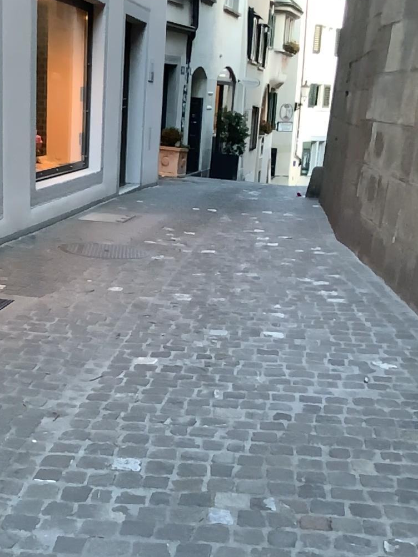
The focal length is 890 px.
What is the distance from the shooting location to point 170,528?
2526 mm

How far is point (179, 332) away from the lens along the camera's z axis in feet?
15.2

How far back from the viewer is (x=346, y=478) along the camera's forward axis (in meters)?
2.90

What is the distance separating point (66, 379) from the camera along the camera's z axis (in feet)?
12.5

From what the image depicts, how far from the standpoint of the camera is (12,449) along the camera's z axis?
3026 mm

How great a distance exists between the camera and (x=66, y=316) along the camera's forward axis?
4868mm

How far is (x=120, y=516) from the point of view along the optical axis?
102 inches

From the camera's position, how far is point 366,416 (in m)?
3.47
